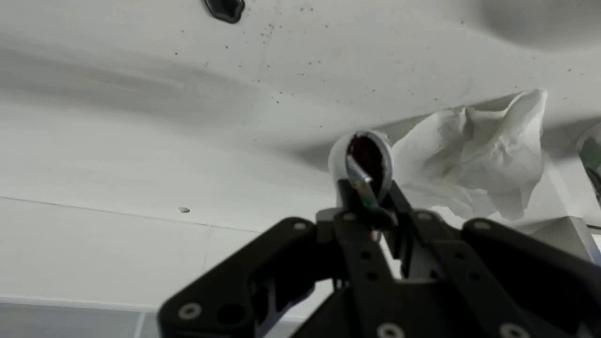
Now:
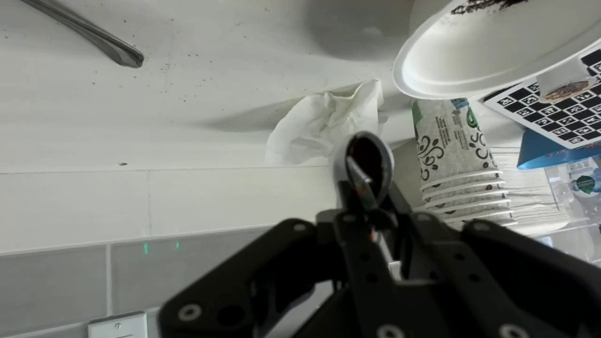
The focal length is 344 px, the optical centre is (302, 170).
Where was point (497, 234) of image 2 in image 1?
on the gripper
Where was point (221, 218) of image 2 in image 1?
hidden
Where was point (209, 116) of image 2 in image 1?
[301, 136]
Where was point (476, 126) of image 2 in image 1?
out of view
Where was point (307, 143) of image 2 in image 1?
[425, 190]
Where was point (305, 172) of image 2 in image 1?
hidden
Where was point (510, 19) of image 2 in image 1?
out of view
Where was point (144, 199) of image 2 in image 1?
[199, 260]
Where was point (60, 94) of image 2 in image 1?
[135, 69]
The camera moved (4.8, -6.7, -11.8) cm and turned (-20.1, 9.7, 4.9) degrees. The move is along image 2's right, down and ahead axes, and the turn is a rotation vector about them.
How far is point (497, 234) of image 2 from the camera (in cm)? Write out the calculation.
In image 1: it moves with the camera, so can't triangulate
Depth ≈ 11.5 cm
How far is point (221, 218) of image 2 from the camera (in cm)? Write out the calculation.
In image 1: hidden, so can't triangulate
Depth ≈ 56.2 cm
